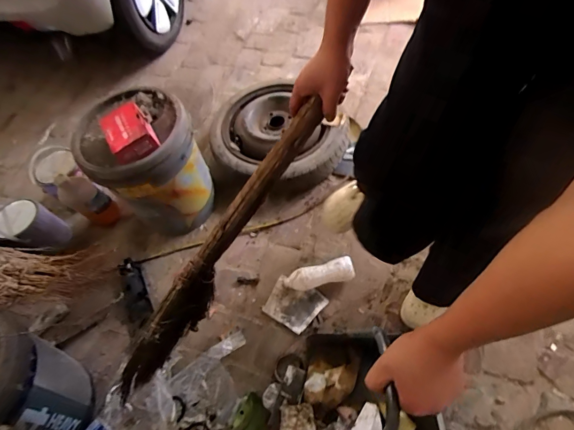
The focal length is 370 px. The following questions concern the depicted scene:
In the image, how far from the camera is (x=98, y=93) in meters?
1.64

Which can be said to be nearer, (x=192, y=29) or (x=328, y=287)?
(x=328, y=287)

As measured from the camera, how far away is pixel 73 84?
5.398 ft

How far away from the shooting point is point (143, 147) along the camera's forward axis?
880 millimetres

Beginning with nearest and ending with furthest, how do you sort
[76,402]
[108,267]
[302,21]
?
[76,402], [108,267], [302,21]

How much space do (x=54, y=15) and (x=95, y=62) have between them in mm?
474

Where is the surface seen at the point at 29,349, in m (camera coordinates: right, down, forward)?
(-0.480, 0.252, 0.693)

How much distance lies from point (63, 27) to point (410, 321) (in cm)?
150.6

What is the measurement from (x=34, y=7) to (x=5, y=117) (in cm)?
55.1

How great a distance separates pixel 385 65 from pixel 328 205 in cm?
81.9

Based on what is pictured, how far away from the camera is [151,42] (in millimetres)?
1625

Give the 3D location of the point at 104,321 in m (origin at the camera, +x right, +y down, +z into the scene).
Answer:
(-0.508, 0.298, 1.036)

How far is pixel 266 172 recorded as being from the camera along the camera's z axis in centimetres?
61.5

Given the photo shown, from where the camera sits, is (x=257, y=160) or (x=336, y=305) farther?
(x=257, y=160)

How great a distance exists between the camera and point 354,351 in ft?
2.94

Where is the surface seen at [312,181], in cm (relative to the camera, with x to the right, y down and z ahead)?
(8.1, -10.8, 119.4)

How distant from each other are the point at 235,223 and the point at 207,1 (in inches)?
63.34

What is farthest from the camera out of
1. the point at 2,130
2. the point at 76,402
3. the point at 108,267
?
the point at 2,130

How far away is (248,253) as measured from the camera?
1.12 metres

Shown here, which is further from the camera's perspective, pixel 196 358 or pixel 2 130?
pixel 2 130

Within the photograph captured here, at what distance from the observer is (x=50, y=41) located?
176.6 cm

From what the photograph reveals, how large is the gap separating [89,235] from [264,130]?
2.157 ft

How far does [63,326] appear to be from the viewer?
3.253 feet
